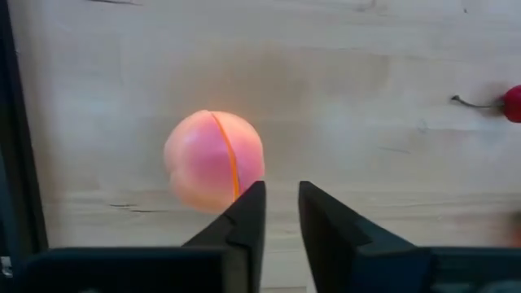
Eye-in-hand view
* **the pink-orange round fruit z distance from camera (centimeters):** 12.0
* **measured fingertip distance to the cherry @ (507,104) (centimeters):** 17.6
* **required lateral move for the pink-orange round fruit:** left
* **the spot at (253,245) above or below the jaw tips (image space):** below
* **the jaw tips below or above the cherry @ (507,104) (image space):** below
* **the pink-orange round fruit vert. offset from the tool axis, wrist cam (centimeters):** up 1.1
